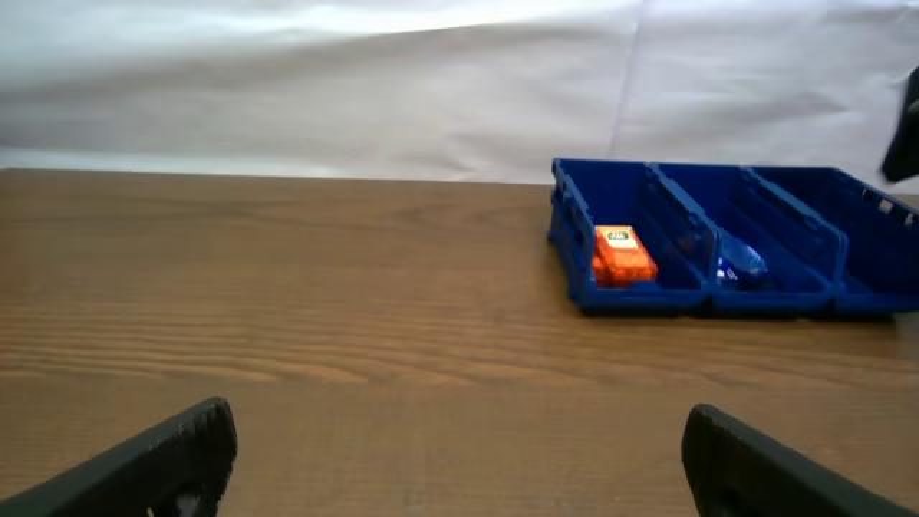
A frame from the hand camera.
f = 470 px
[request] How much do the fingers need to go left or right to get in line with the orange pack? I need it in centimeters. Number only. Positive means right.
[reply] 12.4
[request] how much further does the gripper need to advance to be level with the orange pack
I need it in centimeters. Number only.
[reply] 27.3
